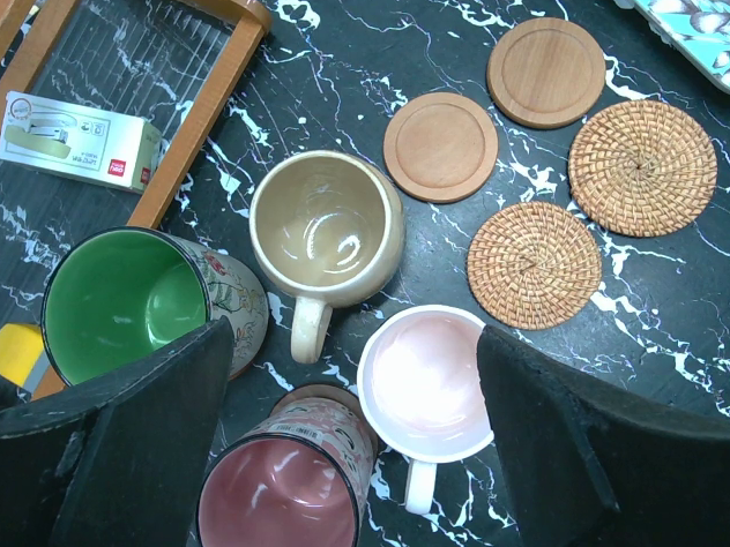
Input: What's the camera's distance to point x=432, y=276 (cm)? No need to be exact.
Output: 36 cm
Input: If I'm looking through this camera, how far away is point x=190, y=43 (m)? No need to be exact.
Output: 0.39 m
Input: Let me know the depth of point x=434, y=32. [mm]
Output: 374 mm
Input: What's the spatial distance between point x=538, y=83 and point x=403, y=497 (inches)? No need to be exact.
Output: 13 in
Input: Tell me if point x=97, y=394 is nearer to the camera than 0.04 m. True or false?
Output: false
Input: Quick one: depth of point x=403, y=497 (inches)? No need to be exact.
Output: 13 in
